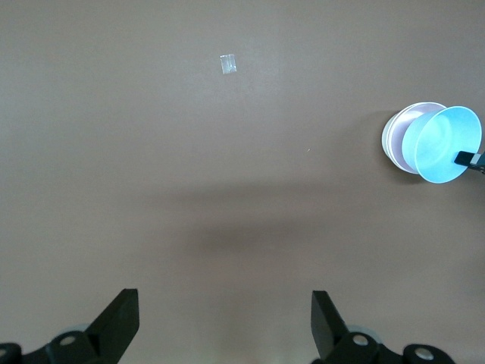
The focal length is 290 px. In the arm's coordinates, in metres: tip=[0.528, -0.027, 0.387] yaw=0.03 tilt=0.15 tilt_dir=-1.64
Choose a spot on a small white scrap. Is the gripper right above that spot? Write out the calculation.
Small white scrap: pixel (228, 61)
Going straight down, the gripper lands at: (242, 169)
Gap right in the picture: about -0.019 m
Gap up in the picture: about 0.191 m
Picture right, in the arm's axes = (cos(yaw), sin(yaw)) = (cos(0.03), sin(0.03)) = (1.000, 0.030)
Picture up, in the arm's axes = (-sin(yaw), cos(yaw)) = (-0.030, 1.000)
Move = gap right * picture right + gap up * picture up = -0.019 * (1.000, 0.030) + 0.191 * (-0.030, 1.000) = (-0.025, 0.190) m
New position = tip + move = (0.528, -0.027) + (-0.025, 0.190) = (0.503, 0.163) m
Length of the move = sqrt((-0.025)^2 + 0.190^2) = 0.192 m
Lined up (within 0.02 m)? 0.192 >= 0.02, so no
